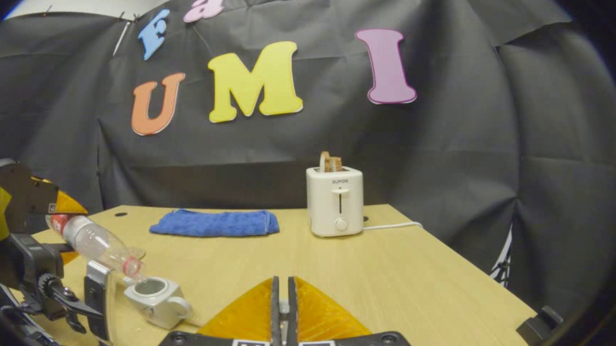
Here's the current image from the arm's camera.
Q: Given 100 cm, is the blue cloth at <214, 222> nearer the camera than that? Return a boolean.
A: True
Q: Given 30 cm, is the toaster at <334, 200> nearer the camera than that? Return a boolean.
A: False
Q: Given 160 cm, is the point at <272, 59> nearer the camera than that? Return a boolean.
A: True
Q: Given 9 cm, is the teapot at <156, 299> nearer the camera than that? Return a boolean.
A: False
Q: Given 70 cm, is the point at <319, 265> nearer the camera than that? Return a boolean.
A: True
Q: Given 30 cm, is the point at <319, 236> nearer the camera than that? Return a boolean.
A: False
